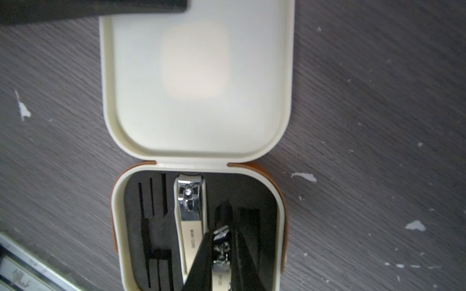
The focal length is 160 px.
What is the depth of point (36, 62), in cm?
10.9
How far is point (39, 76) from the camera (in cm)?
11.0
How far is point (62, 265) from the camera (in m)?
0.141
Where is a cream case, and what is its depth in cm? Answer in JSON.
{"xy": [198, 69], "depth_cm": 9.5}
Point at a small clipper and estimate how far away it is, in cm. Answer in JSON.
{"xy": [190, 185], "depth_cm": 10.0}
